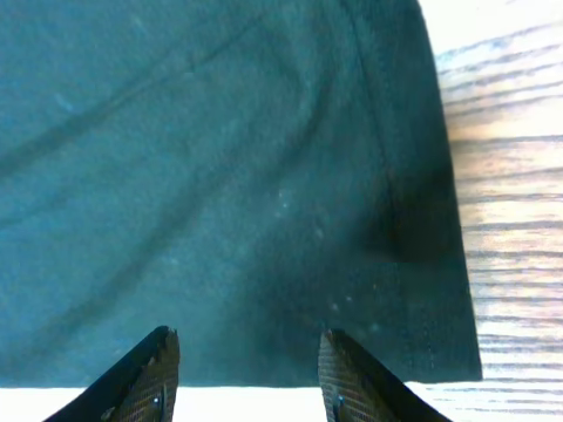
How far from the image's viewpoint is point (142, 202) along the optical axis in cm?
15.0

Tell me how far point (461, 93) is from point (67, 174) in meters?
0.150

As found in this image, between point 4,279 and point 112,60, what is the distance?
12.7cm

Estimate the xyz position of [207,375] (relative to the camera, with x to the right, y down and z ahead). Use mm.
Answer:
(-33, 74, 167)

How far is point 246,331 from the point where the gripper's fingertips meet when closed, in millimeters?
63

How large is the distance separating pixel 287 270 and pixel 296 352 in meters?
0.036

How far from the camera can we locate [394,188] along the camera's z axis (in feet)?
0.419

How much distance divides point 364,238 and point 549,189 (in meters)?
0.055

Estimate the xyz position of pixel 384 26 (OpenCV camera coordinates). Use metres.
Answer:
(0.030, -0.055, 0.115)

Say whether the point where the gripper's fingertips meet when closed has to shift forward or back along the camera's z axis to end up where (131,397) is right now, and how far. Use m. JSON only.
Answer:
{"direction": "back", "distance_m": 0.033}

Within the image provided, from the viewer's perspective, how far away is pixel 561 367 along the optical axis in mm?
133

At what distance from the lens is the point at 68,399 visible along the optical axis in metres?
0.194

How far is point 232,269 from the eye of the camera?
149 millimetres

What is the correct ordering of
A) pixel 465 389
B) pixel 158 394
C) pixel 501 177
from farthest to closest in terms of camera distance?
1. pixel 465 389
2. pixel 501 177
3. pixel 158 394

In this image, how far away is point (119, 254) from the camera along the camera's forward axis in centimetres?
15.9

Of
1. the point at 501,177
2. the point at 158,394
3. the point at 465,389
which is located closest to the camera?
the point at 158,394

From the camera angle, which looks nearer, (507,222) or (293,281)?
(507,222)

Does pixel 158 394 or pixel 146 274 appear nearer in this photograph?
pixel 158 394

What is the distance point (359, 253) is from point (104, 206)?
10.4cm

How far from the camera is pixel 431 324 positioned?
0.138m

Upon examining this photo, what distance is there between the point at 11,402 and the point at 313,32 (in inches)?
9.91

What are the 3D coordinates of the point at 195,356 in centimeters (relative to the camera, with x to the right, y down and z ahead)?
(-3.8, 6.5, 16.6)

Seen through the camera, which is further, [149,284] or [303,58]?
[149,284]

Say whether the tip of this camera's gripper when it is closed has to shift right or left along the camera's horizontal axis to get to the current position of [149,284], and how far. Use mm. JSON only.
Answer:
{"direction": "left", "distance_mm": 48}

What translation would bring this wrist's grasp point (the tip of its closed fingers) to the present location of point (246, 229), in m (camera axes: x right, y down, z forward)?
(-0.005, -0.028, 0.049)

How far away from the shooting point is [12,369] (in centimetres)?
19.8

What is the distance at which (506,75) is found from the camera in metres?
0.113
